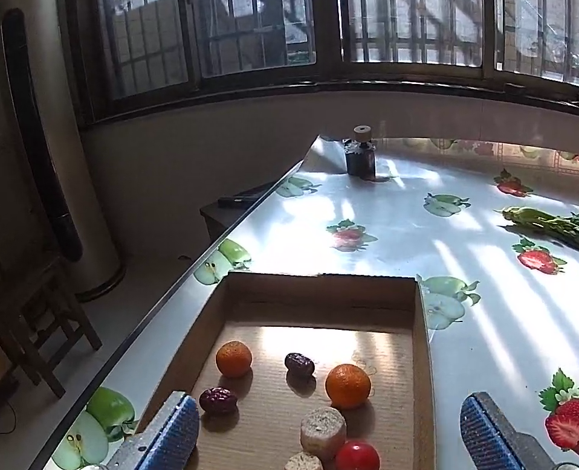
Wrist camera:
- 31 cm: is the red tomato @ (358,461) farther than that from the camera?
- No.
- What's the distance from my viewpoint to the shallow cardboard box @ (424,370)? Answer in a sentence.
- The shallow cardboard box @ (424,370) is at a depth of 25.6 cm.
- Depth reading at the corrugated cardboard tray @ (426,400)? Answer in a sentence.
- The corrugated cardboard tray @ (426,400) lies at roughly 23.2 cm from the camera.
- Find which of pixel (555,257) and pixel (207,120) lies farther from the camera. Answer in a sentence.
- In terms of distance to the camera, between pixel (555,257) and pixel (207,120) the larger belongs to pixel (207,120).
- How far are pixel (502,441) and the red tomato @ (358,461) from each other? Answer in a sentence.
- As the crow flies, pixel (502,441) to the red tomato @ (358,461) is 15.1 cm.
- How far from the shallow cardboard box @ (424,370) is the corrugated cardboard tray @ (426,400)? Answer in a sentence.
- The distance separating the corrugated cardboard tray @ (426,400) and the shallow cardboard box @ (424,370) is roughly 2.9 cm.
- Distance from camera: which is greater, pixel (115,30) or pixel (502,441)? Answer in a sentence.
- Between pixel (502,441) and pixel (115,30), the one that lies farther from the camera is pixel (115,30).
